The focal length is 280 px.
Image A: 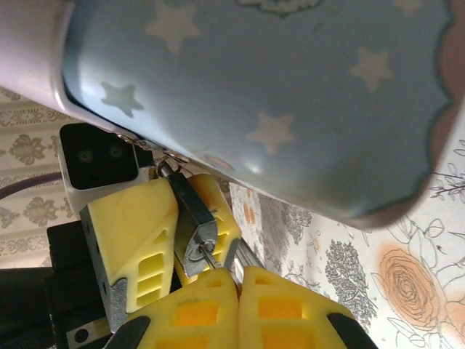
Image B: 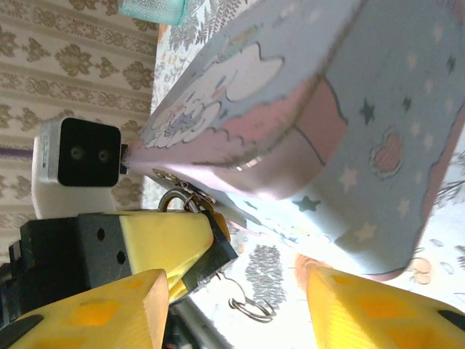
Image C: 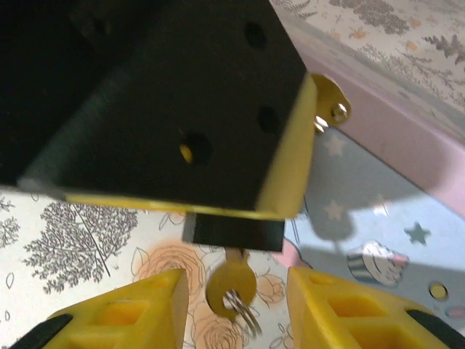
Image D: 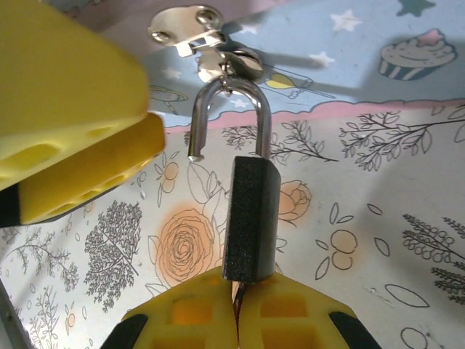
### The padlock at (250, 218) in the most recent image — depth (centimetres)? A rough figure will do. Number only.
7

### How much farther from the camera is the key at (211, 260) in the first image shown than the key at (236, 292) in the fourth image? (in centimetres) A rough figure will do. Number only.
4

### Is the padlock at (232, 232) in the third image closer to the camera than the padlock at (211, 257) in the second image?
yes

